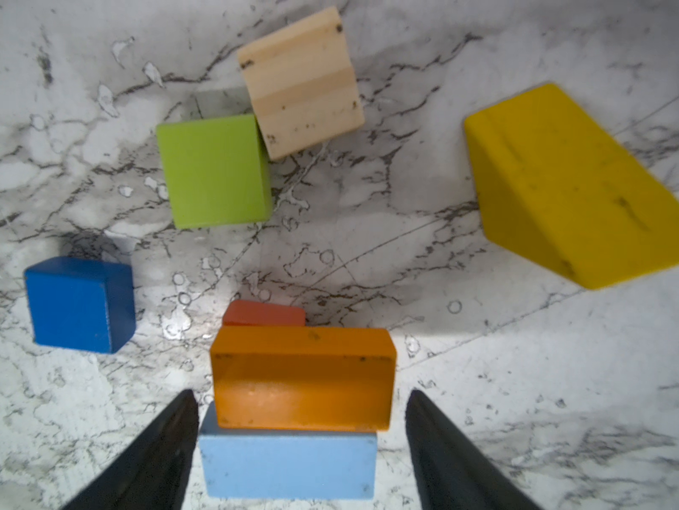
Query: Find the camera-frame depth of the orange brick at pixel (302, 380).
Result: 0.089 m
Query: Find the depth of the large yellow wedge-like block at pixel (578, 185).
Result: 0.082 m
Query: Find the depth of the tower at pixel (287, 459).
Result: 0.097 m
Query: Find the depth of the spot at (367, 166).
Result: 0.100 m
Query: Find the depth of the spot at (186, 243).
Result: 0.103 m
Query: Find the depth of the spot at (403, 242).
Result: 0.109 m
